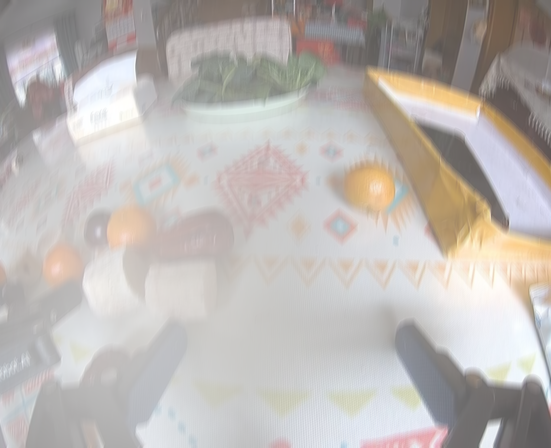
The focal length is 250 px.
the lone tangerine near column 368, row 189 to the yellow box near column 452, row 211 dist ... 6 centimetres
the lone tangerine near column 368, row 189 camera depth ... 14 centimetres
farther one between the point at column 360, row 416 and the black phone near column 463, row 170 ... The black phone near column 463, row 170
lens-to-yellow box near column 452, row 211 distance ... 12 centimetres
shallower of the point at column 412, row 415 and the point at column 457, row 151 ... The point at column 412, row 415
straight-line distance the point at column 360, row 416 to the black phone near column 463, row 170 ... 21 centimetres
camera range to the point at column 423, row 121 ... 27 centimetres
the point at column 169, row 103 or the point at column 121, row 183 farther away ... The point at column 169, row 103
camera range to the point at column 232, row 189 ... 18 centimetres
